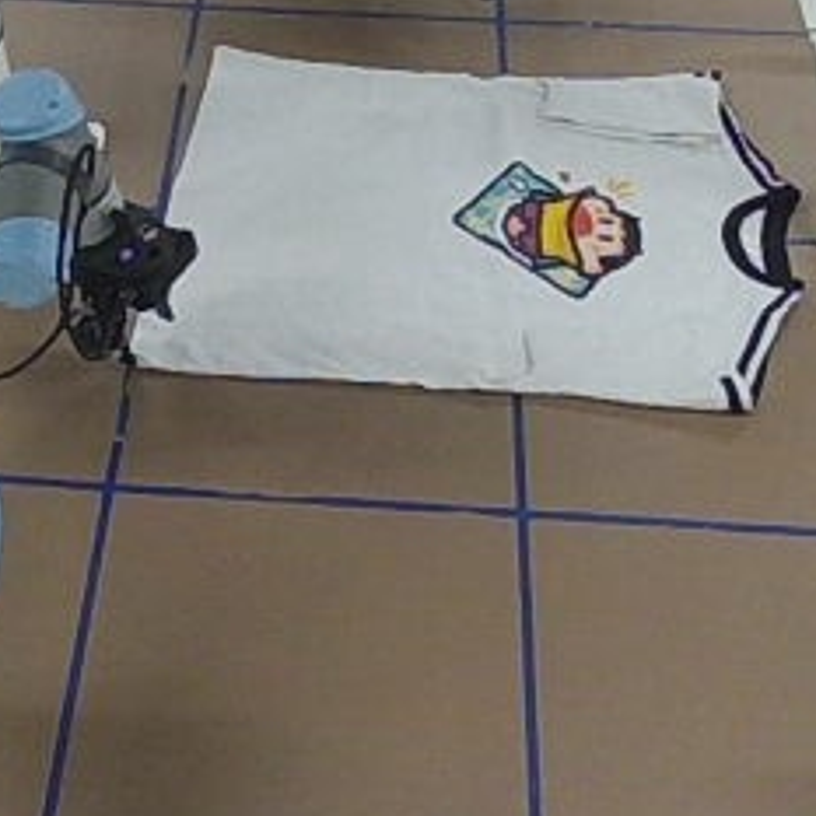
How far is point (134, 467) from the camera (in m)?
1.267
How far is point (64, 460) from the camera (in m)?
1.272
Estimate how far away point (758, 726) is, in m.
1.114
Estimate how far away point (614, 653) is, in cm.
115.0
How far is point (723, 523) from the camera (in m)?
1.230
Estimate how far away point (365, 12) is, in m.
1.709
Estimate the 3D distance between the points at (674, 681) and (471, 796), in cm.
21.7
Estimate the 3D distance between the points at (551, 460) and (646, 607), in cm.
17.9
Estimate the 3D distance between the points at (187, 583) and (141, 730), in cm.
15.3
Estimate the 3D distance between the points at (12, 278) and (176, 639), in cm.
34.6
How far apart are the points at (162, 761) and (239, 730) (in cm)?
7.1
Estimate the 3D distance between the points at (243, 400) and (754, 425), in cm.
51.6
